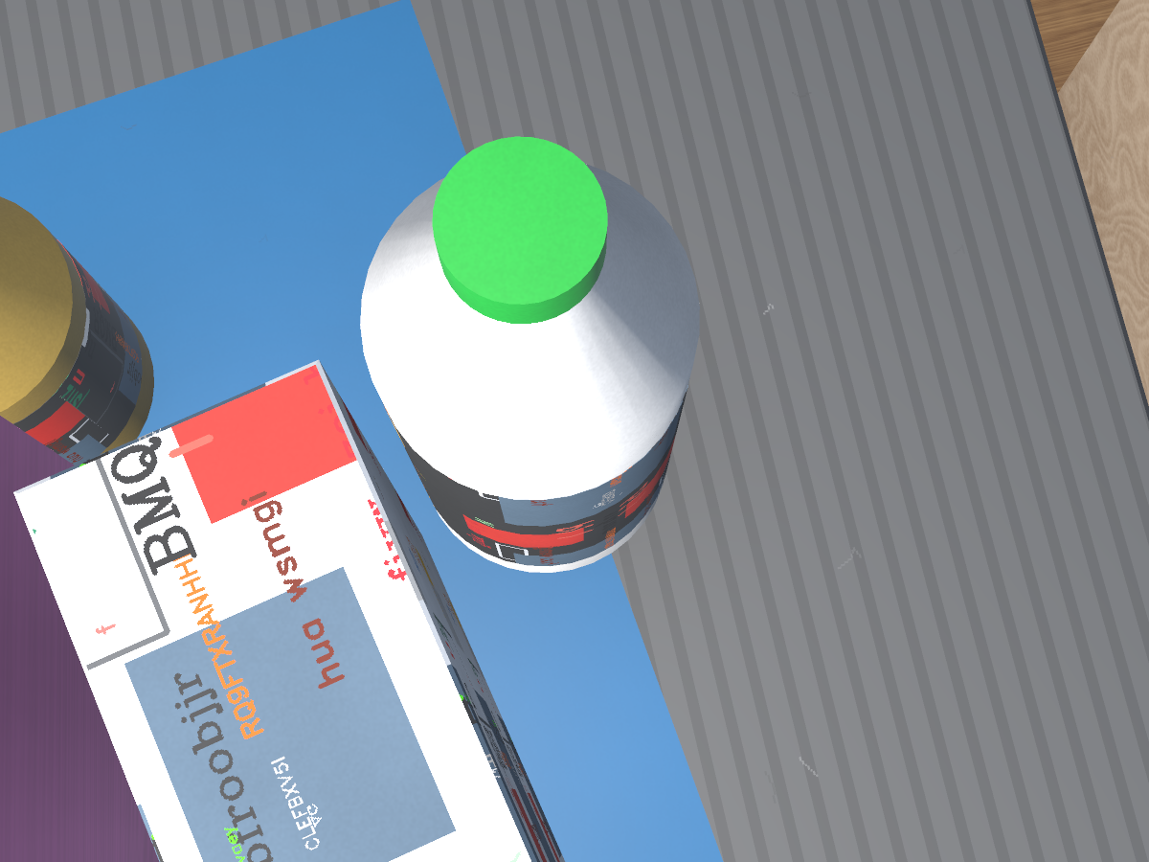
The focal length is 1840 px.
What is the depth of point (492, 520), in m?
0.426
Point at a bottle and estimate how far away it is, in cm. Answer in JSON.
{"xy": [533, 351], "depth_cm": 33.8}
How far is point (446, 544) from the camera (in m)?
0.512
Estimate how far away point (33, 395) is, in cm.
43.7
